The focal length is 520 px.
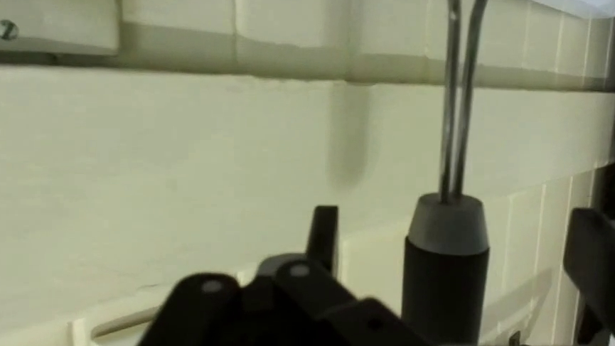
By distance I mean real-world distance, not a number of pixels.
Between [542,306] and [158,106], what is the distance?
1.839 feet

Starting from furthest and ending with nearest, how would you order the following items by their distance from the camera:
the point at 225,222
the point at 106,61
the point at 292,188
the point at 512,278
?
the point at 512,278
the point at 292,188
the point at 225,222
the point at 106,61

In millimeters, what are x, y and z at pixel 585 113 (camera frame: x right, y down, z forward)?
(322, -70, 582)

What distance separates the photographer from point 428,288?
0.169 metres

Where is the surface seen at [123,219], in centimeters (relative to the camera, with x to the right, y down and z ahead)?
(-7.6, 1.9, 22.4)

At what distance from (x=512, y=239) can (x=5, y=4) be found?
47.5cm

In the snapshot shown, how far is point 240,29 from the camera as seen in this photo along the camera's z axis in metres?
0.266

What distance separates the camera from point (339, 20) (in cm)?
31.0

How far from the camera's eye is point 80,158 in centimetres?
20.8

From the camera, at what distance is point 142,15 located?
0.231 meters

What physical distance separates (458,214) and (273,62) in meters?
0.153

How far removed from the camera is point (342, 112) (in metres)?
0.304

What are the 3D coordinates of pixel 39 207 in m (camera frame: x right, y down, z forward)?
(-0.098, 0.013, 0.201)

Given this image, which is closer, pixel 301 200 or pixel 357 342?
pixel 357 342

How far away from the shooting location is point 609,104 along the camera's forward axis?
0.636 m

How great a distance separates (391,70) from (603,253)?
229mm

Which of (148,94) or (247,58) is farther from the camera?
(247,58)

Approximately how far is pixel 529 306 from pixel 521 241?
9.8 centimetres

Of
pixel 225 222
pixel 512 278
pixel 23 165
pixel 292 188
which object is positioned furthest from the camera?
pixel 512 278

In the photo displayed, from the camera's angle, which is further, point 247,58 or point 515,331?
point 515,331

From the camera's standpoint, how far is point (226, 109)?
249mm

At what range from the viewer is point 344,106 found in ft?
0.997

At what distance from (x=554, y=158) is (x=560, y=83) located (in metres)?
0.083
